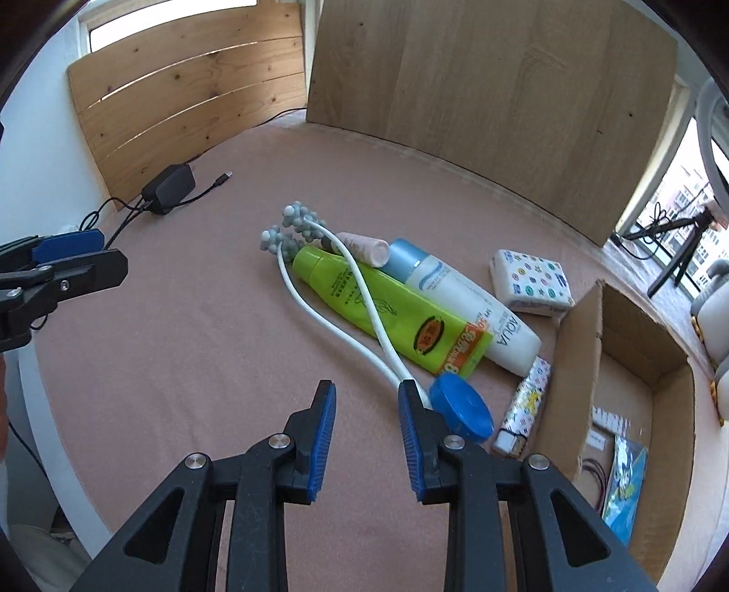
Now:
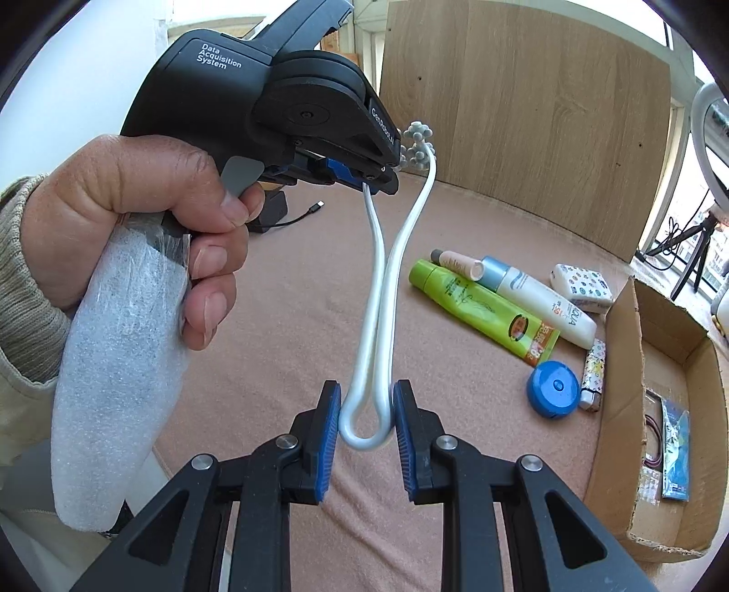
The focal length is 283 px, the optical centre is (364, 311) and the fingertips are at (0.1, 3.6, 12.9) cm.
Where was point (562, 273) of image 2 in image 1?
[504, 263]
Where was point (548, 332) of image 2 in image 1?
[473, 339]
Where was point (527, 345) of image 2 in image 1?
[439, 361]
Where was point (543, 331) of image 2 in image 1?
[466, 338]
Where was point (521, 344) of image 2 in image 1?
[430, 360]
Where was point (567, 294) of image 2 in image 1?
[506, 295]
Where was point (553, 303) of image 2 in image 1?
[479, 312]
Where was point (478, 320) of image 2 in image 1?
[373, 326]
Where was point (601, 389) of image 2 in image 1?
[530, 429]
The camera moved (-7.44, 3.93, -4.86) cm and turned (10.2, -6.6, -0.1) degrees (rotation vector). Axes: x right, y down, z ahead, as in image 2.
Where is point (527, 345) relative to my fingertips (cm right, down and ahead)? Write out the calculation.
Match in image 1: (439, 361)
Lens distortion: noticeable, but triangulation still works here
Without the rotation = (439, 361) rotated by (-10.2, 6.6, 0.1) degrees = (480, 419)
Parallax in y = 419 - 345 = 74 px
Pixels from centre = 419 - 311 = 108 px
Depth = (focal length · move down - pixels from centre · move ahead) / parallax = (283 · 3.93 - 108 · (-4.86)) / 74 = (1112.19 - (-524.88)) / 74 = 1637.07 / 74 = 22.1 cm
Right of the camera ≈ 14.5 cm
Down from the camera ≈ 3.1 cm
Offset = (right, down, depth) - fingertips = (14.5, 3.1, 22.1) - (0.1, 3.6, 12.9) = (14.4, -0.5, 9.2) cm
Between the fingers? no
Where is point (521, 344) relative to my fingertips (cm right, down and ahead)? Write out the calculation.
Match in image 1: (430, 360)
Lens distortion: noticeable, but triangulation still works here
Without the rotation = (430, 360) rotated by (-10.2, 6.6, 0.1) degrees = (470, 417)
Parallax in y = 417 - 344 = 73 px
Pixels from centre = 417 - 311 = 106 px
Depth = (focal length · move down - pixels from centre · move ahead) / parallax = (283 · 3.93 - 106 · (-4.86)) / 73 = (1112.19 - (-515.16)) / 73 = 1627.35 / 73 = 22.3 cm
Right of the camera ≈ 14.0 cm
Down from the camera ≈ 3.0 cm
Offset = (right, down, depth) - fingertips = (14.0, 3.0, 22.3) - (0.1, 3.6, 12.9) = (13.9, -0.6, 9.4) cm
Between the fingers? no
